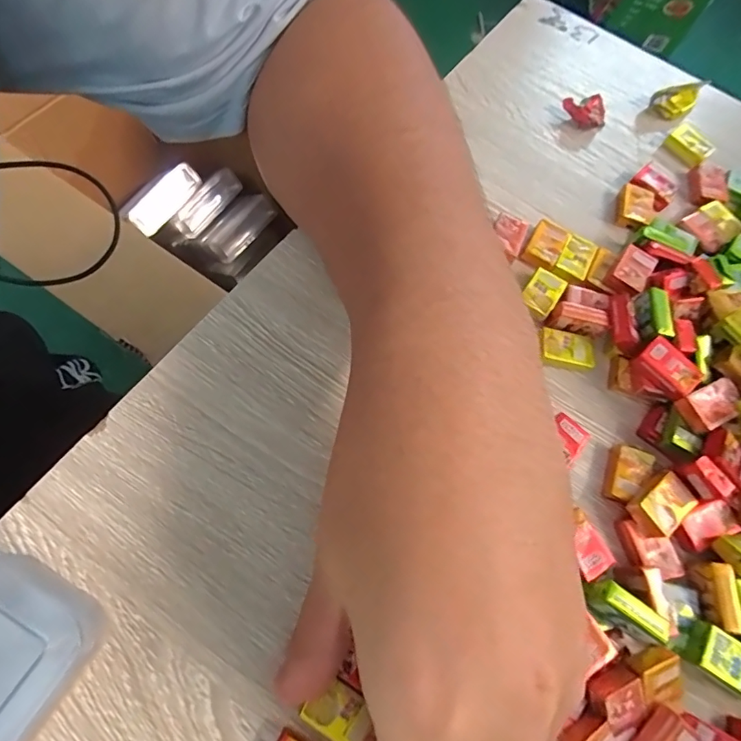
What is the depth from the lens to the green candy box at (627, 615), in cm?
17.9
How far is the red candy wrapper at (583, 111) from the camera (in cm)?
31.0
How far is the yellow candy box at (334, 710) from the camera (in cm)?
16.8
